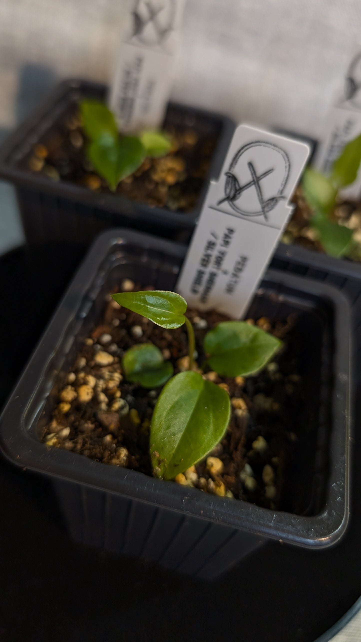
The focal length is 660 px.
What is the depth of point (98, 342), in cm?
16.9
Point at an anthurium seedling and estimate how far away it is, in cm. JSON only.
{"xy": [189, 389], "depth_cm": 14.3}
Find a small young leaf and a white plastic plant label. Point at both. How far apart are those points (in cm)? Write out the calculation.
Small young leaf: at (187, 422), depth ~ 13.9 cm
White plastic plant label: at (242, 221), depth ~ 15.7 cm
Gap in the image plane ~ 4.7 cm
Depth gap = 15.7 - 13.9 = 1.8 cm
Distance = sqrt(gap in the image plane**2 + depth gap**2) = sqrt(4.7**2 + 1.8**2) = 5.0 cm
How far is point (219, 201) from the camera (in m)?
0.15
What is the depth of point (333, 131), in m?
0.22
